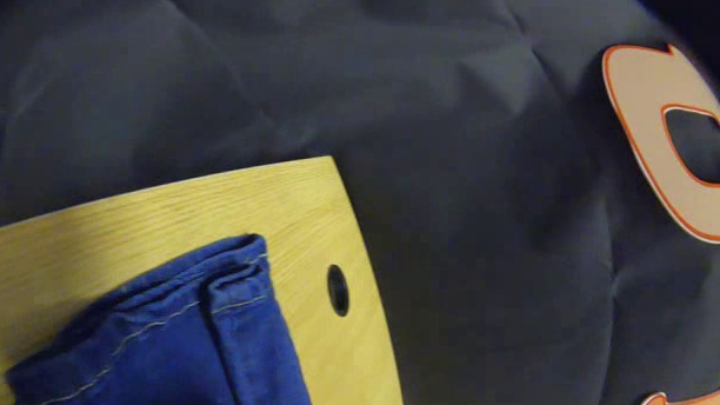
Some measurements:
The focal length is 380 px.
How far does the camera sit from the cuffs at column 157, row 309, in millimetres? 156 millimetres
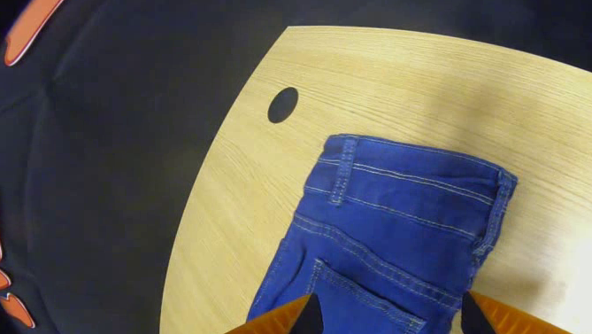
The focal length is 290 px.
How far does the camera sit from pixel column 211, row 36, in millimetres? 396 millimetres
